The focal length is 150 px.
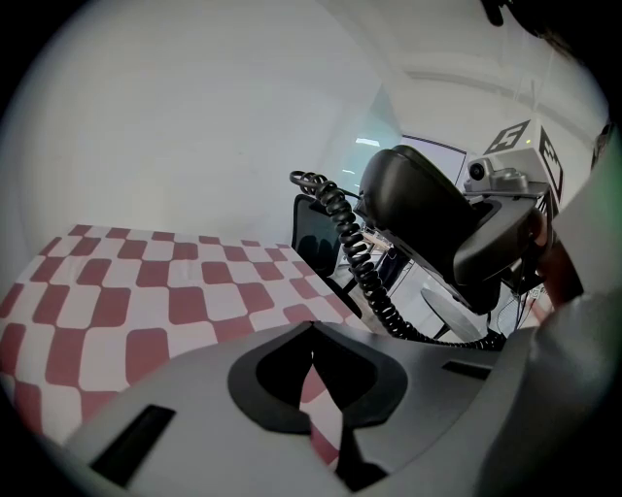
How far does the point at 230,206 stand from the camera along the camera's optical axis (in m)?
0.912

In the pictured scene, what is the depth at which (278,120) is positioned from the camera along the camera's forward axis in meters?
0.780

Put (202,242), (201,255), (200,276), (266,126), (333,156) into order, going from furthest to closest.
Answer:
(333,156), (266,126), (202,242), (201,255), (200,276)

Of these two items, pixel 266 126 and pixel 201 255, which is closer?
pixel 201 255

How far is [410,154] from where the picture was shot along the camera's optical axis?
0.221 ft

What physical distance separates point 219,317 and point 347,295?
3.429 feet

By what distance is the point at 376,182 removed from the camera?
8.0cm

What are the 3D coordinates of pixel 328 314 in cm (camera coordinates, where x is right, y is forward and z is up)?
(4.2, 34.1, -16.3)

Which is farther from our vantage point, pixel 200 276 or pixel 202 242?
pixel 202 242

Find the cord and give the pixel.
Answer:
(355,257)

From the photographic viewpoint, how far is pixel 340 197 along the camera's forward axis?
0.301ft

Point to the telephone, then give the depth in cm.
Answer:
(417, 210), 7.4 cm

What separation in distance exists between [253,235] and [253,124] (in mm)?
791

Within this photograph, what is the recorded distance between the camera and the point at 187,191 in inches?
26.91

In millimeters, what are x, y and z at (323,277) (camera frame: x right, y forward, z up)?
(108, 1274, -250)

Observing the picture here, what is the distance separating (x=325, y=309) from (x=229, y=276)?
247 mm

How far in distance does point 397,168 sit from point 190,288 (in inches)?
13.70

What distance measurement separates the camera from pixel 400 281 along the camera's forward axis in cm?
189.7

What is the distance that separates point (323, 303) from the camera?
37.7cm
